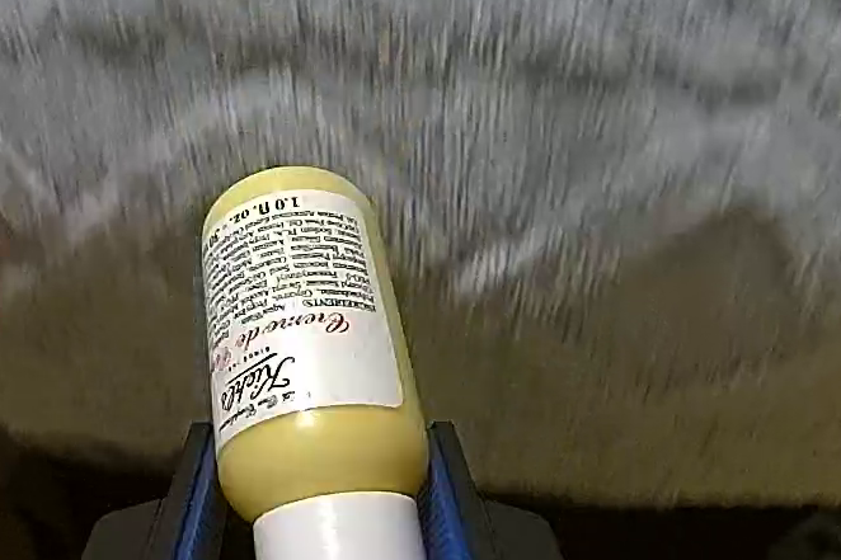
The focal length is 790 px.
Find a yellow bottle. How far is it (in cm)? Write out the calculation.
Pixel: (311, 377)
Edge pixels: (216, 441), (422, 421)
Span in the image = sqrt((422 - 216)**2 + (441 - 421)**2) = 207 px
Physical span ~ 2.7 cm
Distance = focal length * physical span / span in the image = 790 * 2.7 / 207 = 10.3 cm
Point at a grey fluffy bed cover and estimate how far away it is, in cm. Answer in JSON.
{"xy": [820, 74], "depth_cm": 12.5}
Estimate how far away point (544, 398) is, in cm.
17.7
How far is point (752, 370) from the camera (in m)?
0.15
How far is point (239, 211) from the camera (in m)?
0.12
